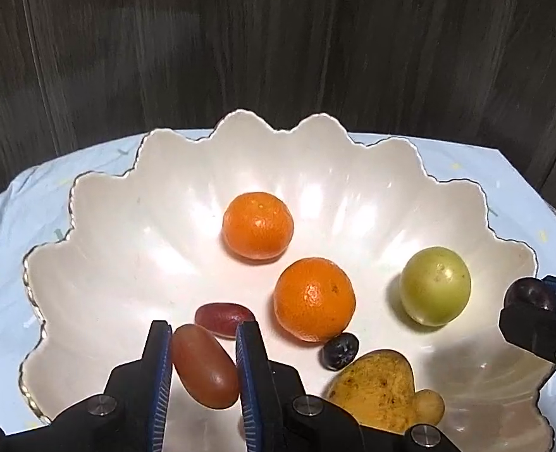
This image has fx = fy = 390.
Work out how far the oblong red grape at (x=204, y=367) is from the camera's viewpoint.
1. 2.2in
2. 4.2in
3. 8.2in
2
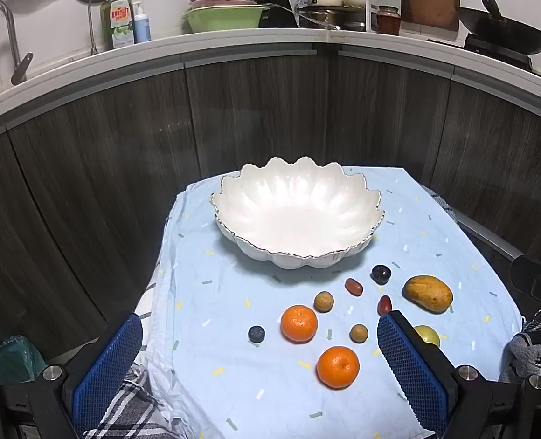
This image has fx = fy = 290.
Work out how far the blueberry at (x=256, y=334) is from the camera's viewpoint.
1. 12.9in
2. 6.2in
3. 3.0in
1
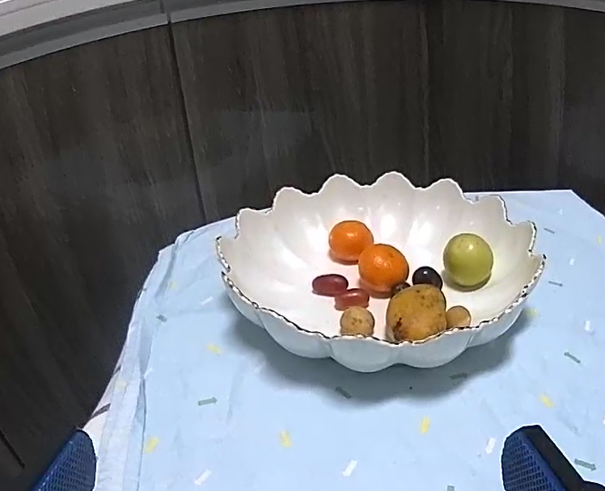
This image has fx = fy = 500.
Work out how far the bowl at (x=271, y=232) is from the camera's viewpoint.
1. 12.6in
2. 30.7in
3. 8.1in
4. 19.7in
4
